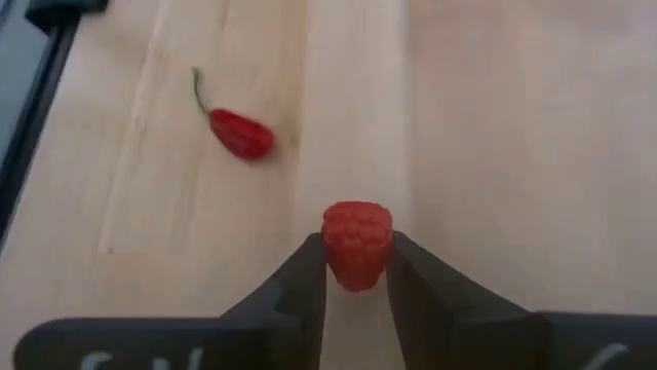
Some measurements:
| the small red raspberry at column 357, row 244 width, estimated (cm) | 1.9 |
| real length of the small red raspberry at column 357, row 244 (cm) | 2.7 |
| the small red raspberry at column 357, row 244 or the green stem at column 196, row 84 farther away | green stem |
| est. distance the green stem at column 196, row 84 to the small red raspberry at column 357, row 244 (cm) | 12.3 |
